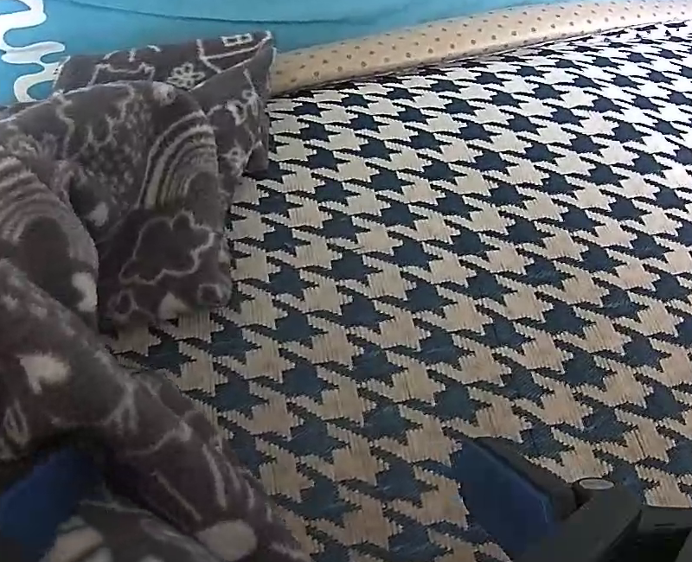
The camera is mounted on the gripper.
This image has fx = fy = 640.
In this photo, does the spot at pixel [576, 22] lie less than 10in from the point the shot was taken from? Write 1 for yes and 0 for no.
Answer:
0
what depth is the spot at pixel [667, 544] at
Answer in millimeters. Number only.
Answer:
79
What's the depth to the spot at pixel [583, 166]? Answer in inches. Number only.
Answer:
10.8
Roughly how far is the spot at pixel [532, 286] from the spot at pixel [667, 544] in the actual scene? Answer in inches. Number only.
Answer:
6.3
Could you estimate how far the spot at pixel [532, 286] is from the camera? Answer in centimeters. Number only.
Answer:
23.4
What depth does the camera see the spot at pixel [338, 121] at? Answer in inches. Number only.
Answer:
12.0
